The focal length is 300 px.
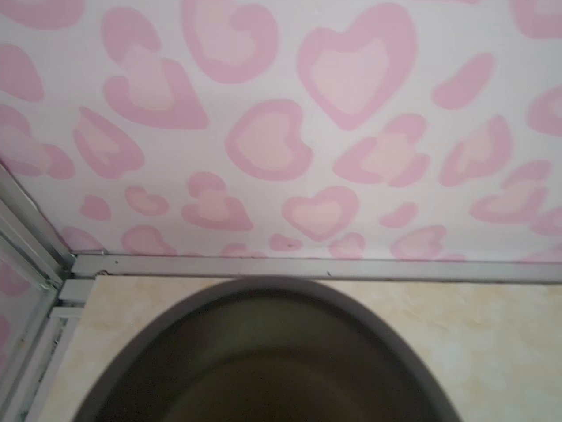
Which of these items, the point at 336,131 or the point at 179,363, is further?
the point at 336,131

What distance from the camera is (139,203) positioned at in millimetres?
278

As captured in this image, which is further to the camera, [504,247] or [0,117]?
[504,247]

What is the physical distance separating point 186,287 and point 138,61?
0.19 m

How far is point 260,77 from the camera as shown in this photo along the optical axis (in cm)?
19.9

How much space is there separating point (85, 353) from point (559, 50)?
0.41 meters

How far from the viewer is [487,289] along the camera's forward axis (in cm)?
31.1

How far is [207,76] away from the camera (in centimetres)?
19.7

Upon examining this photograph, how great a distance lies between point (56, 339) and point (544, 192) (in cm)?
47.3

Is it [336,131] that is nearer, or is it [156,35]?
[156,35]

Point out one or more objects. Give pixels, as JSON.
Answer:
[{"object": "upright black vase", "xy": [269, 388]}]

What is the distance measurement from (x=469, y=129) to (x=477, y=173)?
49 millimetres

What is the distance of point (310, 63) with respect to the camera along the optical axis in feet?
0.63

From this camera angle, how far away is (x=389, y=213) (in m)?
0.29

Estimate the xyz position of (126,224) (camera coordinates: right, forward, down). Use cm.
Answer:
(-15.9, 29.8, 1.3)

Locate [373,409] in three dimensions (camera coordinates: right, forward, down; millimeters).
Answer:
(25, 80, 50)

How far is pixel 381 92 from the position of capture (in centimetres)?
20.8

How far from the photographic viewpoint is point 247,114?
0.22 m
